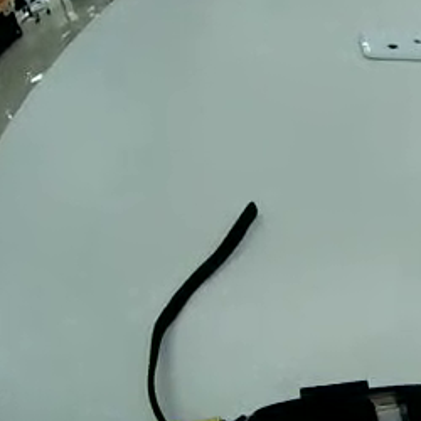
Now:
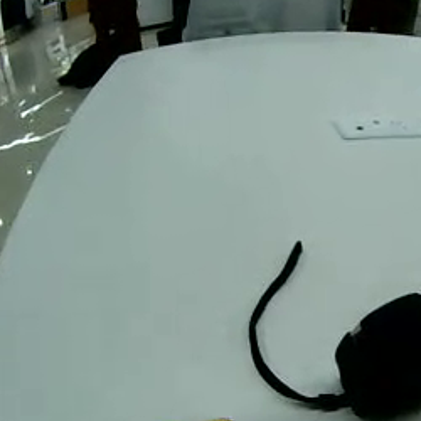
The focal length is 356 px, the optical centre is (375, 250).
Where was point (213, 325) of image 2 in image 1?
[124, 312]
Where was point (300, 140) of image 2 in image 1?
[306, 59]
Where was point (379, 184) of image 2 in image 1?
[397, 123]
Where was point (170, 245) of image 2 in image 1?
[109, 194]
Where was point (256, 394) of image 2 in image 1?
[154, 418]
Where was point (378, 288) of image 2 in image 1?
[351, 289]
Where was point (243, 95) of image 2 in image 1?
[257, 6]
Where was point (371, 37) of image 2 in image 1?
out of view
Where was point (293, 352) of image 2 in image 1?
[207, 371]
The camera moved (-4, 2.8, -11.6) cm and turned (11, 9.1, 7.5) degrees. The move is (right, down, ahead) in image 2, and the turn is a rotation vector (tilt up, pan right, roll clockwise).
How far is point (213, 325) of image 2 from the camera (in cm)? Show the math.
Same point in image 1: (124, 312)
Lens distortion: too large to triangulate
Estimated depth ≈ 25.0 cm
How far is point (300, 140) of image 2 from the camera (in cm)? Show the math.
Same point in image 1: (306, 59)
Lens distortion: too large to triangulate
Estimated depth ≈ 43.5 cm
